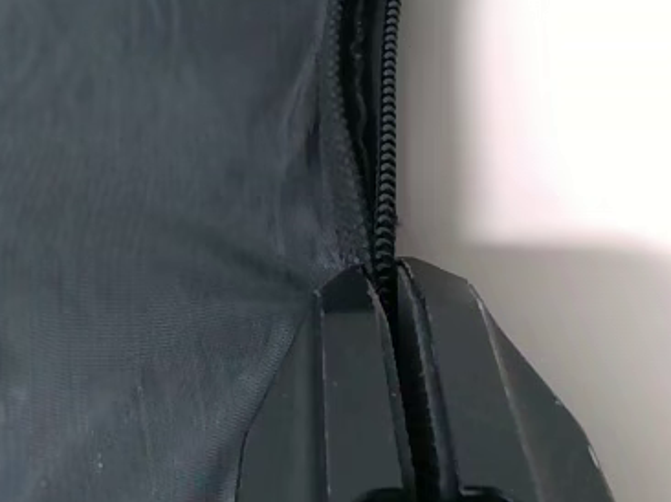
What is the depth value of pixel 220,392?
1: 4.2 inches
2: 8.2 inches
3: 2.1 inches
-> 1: 4.2 inches
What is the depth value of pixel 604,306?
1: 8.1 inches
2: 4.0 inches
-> 2: 4.0 inches
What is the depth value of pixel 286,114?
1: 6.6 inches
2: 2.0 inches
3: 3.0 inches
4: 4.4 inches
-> 4: 4.4 inches
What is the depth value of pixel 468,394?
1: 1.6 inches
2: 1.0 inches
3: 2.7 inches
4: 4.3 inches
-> 3: 2.7 inches
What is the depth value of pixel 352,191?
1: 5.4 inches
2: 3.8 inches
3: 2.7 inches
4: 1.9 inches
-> 2: 3.8 inches
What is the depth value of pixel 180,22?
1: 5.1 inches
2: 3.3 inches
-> 1: 5.1 inches
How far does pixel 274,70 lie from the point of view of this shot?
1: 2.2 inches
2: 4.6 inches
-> 2: 4.6 inches
